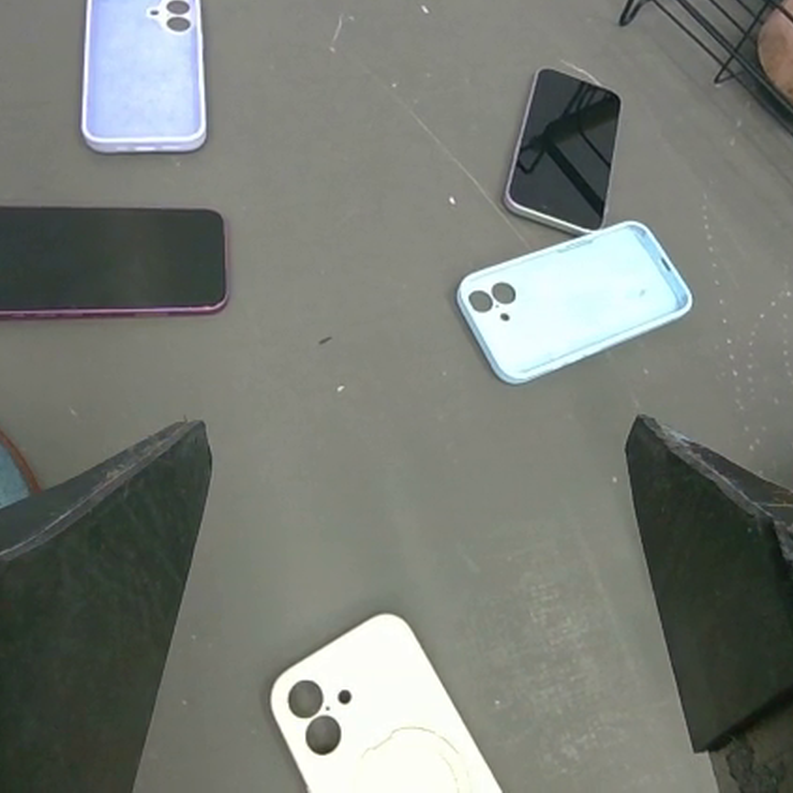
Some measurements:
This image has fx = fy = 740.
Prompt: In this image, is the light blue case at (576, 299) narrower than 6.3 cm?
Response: nope

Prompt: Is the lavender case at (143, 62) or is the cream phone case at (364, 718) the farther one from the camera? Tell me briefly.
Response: The lavender case, it's more distant.

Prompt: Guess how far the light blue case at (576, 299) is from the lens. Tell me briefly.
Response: About 48 cm.

